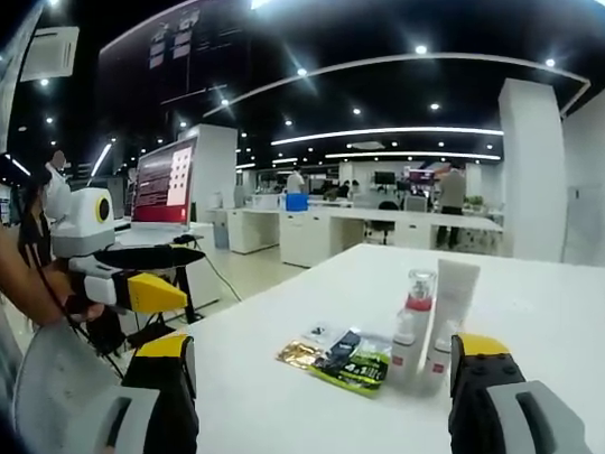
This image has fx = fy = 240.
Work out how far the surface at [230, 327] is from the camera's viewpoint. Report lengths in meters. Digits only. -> 0.45
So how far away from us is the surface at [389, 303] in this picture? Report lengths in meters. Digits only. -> 0.54
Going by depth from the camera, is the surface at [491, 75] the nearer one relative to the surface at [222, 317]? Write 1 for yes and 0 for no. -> 0
